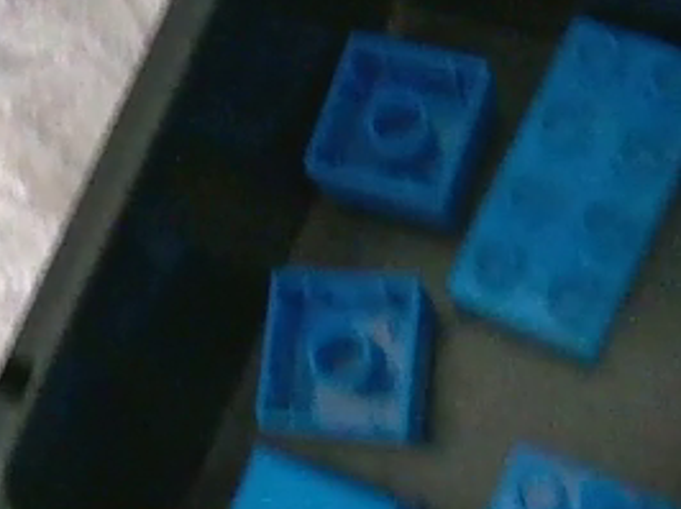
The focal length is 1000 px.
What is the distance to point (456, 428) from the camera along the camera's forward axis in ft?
0.716

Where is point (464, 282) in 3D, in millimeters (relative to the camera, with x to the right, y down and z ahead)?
(25, 6, 206)

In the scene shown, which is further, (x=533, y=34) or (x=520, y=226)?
(x=533, y=34)

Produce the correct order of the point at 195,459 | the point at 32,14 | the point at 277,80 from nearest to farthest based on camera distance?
1. the point at 277,80
2. the point at 195,459
3. the point at 32,14

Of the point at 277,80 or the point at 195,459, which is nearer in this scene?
the point at 277,80

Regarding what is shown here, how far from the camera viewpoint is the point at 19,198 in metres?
0.266

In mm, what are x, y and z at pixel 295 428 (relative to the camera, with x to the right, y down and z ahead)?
(-10, 40, 227)

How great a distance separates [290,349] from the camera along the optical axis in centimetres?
21.3

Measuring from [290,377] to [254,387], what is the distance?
23mm

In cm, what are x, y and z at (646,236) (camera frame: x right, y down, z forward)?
(6.0, -0.3, 20.2)

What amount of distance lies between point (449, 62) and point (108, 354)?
94 millimetres

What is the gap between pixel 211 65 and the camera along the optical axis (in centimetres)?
17.8

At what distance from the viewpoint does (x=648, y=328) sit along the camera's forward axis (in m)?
0.214

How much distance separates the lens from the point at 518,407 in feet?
0.709

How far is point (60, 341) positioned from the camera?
0.163 metres

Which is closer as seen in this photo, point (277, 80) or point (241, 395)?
point (277, 80)

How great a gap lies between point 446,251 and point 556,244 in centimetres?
3.2

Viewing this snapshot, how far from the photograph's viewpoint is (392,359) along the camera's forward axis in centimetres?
20.7

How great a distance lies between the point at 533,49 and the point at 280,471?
11.3 cm

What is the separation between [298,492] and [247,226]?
2.23 inches

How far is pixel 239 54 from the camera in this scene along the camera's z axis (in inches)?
7.28

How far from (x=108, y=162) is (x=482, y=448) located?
10.2cm

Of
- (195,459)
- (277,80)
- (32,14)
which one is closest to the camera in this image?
(277,80)
